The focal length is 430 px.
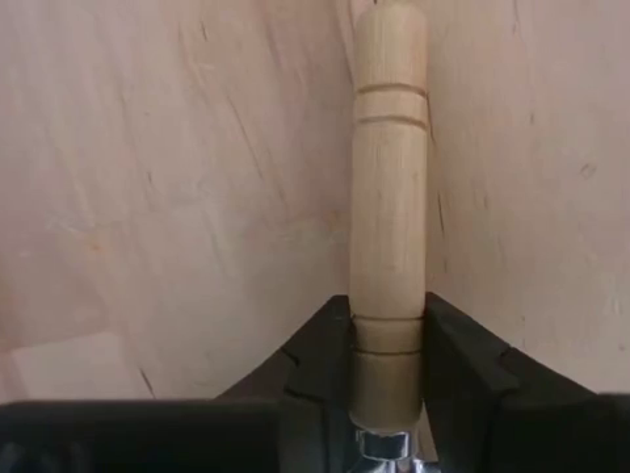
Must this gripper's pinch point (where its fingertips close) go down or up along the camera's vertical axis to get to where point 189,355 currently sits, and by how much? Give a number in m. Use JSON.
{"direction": "down", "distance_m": 0.019}

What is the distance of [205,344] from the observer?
0.445ft

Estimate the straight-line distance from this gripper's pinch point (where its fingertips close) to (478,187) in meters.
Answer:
0.041

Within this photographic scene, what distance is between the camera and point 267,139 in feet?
0.394

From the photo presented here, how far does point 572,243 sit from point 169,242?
11.5 cm

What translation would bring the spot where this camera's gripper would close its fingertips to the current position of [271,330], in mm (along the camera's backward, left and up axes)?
(-22, 31, -9)

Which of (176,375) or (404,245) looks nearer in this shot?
(404,245)

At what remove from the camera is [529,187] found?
4.27 inches

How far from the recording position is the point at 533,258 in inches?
4.39

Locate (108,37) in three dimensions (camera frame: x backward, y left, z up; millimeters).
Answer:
(-124, 58, 56)

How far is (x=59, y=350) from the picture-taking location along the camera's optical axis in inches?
5.78

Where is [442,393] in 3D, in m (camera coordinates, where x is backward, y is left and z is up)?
(-0.082, -0.025, -0.031)

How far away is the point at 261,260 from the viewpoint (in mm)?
127

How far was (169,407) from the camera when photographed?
0.035m

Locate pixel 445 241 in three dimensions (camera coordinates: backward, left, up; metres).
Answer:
(-0.115, -0.036, -0.001)

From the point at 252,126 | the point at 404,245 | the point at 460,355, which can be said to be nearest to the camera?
the point at 460,355

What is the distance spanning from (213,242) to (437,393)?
0.251 feet

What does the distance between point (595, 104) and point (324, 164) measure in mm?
71

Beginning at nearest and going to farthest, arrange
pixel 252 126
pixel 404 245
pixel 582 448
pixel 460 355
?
pixel 582 448 → pixel 460 355 → pixel 404 245 → pixel 252 126

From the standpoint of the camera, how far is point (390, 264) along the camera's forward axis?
0.308 feet

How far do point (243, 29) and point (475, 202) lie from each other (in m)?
0.078

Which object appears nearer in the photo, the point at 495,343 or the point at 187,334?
the point at 495,343

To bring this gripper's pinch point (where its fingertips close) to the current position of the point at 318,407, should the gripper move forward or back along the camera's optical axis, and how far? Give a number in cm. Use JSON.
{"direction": "back", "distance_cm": 5.3}

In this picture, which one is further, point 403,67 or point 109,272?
point 109,272

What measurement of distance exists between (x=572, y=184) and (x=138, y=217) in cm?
12.3

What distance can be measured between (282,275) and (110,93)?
72mm

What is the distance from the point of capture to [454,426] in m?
0.076
